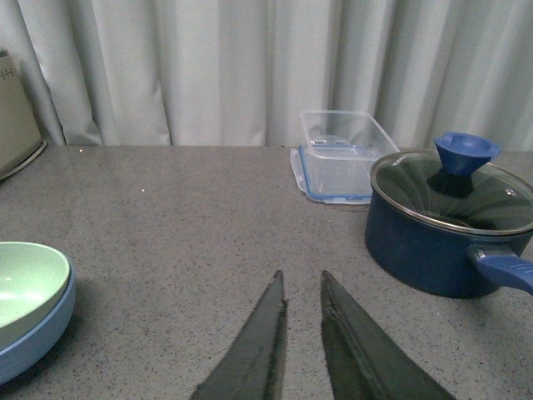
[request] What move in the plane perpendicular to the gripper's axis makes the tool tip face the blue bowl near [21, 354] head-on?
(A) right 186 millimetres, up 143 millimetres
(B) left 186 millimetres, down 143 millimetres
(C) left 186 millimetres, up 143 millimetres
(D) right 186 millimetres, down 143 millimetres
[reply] (B) left 186 millimetres, down 143 millimetres
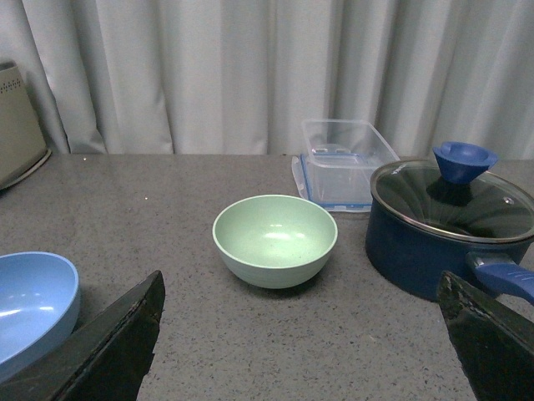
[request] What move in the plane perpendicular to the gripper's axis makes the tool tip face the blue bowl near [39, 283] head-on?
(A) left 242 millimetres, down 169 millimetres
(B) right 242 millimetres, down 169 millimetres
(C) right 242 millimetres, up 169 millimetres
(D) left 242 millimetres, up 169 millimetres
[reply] (A) left 242 millimetres, down 169 millimetres
